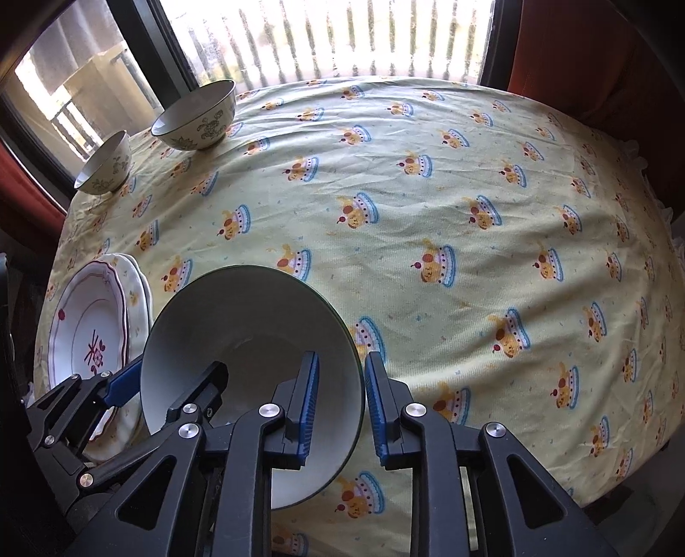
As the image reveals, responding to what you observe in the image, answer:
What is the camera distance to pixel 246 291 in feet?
0.475

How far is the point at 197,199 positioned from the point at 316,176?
135 mm

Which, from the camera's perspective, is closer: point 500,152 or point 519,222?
point 519,222

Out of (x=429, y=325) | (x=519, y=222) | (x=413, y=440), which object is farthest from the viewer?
(x=519, y=222)

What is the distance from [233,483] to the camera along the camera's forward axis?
48mm

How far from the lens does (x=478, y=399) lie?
0.159m

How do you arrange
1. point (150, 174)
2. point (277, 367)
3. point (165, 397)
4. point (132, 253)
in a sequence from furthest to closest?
1. point (150, 174)
2. point (132, 253)
3. point (277, 367)
4. point (165, 397)

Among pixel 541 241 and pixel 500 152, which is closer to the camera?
pixel 541 241

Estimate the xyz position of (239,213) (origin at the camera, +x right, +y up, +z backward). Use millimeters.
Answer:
(-98, 79, -236)

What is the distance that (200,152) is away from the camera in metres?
0.288

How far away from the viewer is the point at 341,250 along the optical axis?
0.210 m

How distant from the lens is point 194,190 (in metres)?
0.252

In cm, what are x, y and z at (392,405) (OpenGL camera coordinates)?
(1.8, -3.8, -8.2)

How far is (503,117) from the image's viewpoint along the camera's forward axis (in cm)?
26.5

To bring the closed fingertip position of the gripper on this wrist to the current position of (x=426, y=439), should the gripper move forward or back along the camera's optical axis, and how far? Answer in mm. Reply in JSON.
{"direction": "back", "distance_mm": 65}

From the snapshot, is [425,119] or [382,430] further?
[425,119]

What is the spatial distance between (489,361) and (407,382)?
0.065m

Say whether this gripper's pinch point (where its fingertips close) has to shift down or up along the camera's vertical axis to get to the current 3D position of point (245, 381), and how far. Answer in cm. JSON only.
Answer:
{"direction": "down", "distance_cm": 2.2}

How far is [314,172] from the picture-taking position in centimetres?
24.5

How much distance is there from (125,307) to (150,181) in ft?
0.784

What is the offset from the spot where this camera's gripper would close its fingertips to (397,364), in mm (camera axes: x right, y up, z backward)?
(38, -12, -46)

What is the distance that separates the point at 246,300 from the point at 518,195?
0.270 meters

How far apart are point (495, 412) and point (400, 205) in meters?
0.187

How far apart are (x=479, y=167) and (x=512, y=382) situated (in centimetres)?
21.6

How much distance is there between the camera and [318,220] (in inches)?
8.78

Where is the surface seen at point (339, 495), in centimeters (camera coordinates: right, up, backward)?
(-0.1, -14.1, -14.6)

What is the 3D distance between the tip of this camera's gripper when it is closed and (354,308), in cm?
6.9
